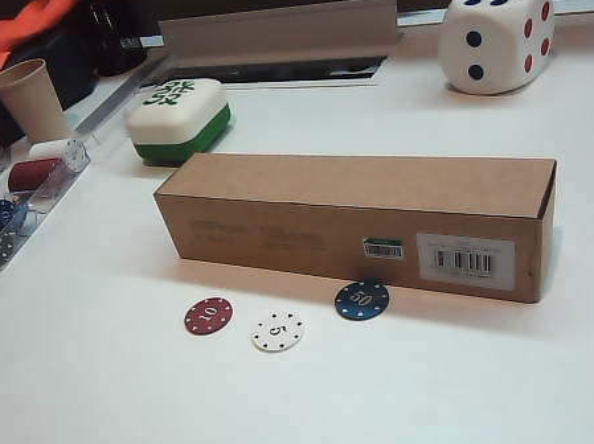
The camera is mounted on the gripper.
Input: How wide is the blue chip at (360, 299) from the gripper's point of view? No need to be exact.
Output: 4 cm
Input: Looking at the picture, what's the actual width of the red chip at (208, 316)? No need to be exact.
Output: 4 cm
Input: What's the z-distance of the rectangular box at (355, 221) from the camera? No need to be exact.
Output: 41 cm
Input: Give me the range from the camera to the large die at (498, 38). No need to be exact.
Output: 54 cm
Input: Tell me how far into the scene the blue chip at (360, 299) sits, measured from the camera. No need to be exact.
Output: 43 cm
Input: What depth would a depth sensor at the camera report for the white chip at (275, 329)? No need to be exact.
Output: 43 cm
